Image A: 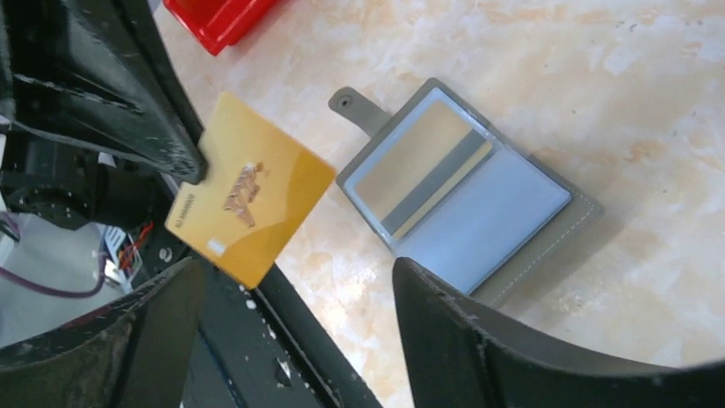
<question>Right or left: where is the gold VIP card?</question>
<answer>left</answer>
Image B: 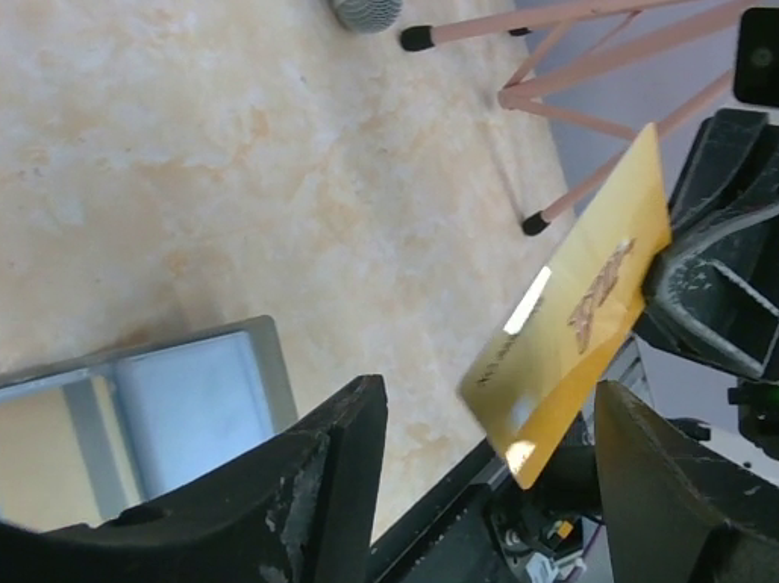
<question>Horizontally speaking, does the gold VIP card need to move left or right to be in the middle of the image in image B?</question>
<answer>left</answer>
